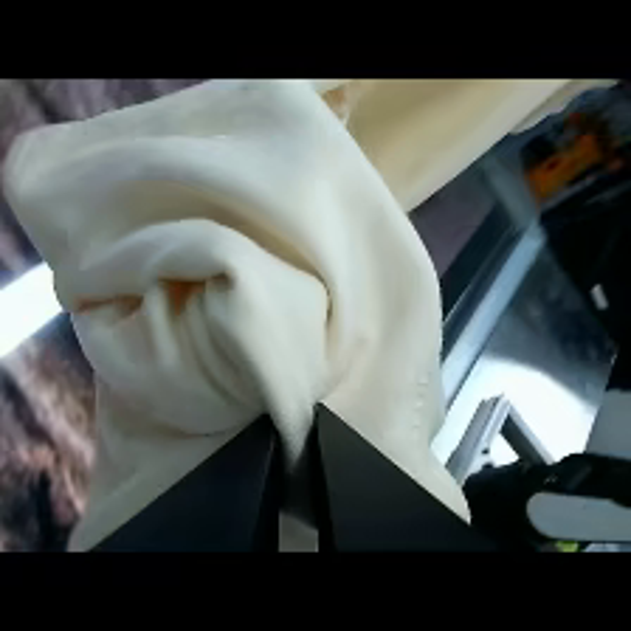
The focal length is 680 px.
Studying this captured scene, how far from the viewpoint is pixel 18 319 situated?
1.865 ft

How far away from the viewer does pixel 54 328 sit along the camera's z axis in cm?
58.6

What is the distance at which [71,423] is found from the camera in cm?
57.2

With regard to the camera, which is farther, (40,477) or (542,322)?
(542,322)

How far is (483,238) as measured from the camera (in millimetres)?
1024

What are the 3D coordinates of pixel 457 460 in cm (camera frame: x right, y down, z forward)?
(20.3, 16.6, 83.8)

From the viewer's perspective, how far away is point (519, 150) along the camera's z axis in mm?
1178

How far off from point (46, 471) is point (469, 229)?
2.304 ft

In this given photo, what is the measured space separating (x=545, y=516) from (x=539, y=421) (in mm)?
276

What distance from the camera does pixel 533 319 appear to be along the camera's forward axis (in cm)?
104.1

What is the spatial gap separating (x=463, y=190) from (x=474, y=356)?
27.2 centimetres

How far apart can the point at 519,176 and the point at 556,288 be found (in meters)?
0.203

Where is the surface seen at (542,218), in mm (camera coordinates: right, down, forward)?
(421, -184, 1147)

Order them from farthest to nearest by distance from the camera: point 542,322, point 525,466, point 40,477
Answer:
point 542,322 → point 525,466 → point 40,477

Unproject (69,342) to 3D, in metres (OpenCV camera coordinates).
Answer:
(-0.196, 0.014, 0.591)

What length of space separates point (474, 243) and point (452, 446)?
32.4cm

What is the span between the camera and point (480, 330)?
95.0cm

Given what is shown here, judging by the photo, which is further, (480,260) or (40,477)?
(480,260)

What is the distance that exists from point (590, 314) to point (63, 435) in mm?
915

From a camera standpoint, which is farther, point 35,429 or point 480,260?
point 480,260

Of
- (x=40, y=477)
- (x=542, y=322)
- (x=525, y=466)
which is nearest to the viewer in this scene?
(x=40, y=477)

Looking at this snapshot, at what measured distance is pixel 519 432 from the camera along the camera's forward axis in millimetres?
915

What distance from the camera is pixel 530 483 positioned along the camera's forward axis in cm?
72.8
